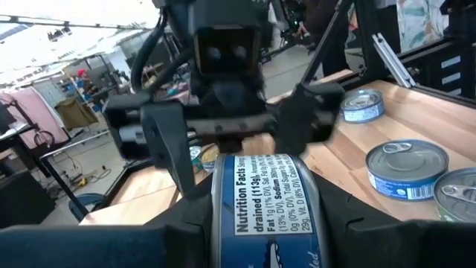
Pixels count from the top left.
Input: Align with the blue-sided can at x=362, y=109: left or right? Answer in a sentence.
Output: That's right.
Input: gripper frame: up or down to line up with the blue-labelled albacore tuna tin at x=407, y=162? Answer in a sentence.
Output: It's down.
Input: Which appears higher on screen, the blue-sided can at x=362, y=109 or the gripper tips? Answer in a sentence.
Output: The blue-sided can at x=362, y=109 is higher in the picture.
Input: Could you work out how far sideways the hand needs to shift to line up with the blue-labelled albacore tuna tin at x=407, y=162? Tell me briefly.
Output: Should be 195 mm to the right.
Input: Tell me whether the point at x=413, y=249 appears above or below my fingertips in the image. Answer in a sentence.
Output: The point at x=413, y=249 appears below the fingertips in the image.
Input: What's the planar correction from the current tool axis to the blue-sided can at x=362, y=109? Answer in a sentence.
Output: Move 224 mm to the right and 52 mm down.
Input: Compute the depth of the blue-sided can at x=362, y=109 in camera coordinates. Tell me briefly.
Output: Around 460 mm.
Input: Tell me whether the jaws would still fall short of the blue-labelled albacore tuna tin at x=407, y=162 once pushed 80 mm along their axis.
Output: Yes.
